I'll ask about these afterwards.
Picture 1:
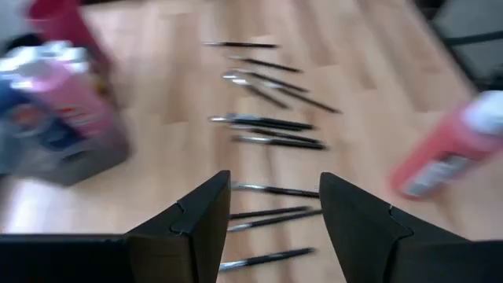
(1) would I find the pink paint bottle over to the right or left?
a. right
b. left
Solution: a.
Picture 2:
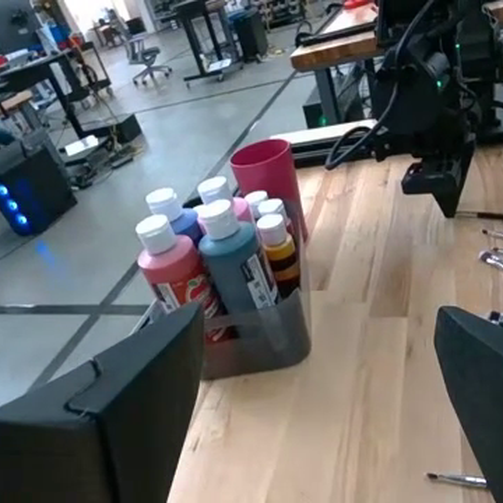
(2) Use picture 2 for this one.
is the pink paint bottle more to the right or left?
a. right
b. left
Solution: b.
